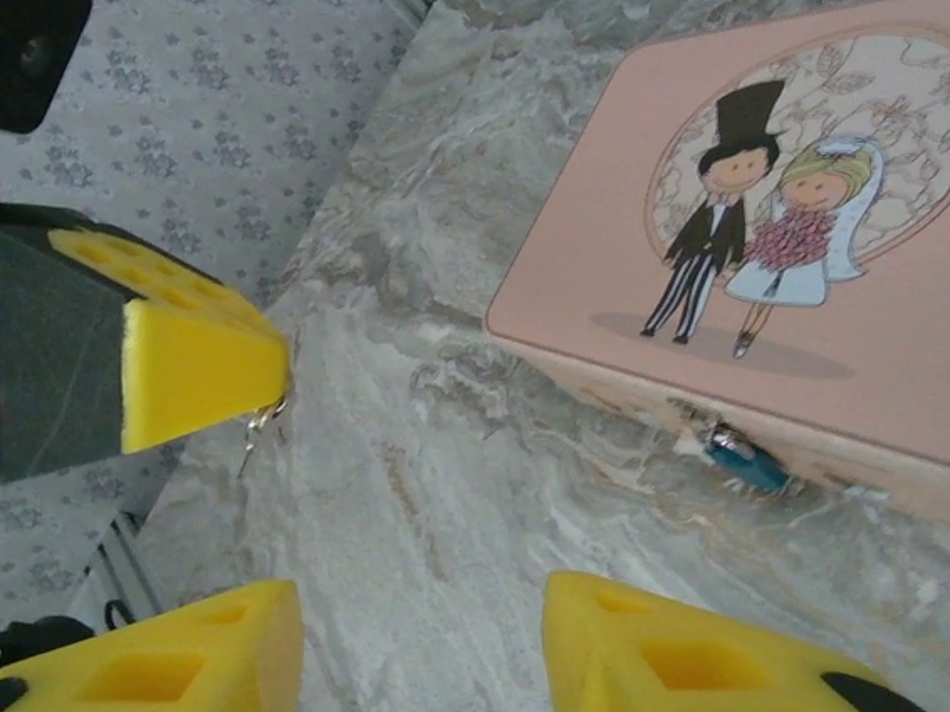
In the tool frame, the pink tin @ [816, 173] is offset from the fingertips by 0.147 meters right, 0.028 meters up and 0.178 meters forward.
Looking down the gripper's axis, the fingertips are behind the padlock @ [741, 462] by 0.144 meters.
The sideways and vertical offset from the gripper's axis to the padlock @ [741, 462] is 0.127 meters right and 0.077 meters down.
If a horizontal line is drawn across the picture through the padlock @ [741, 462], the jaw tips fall below it.
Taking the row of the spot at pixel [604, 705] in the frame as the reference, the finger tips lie above it.
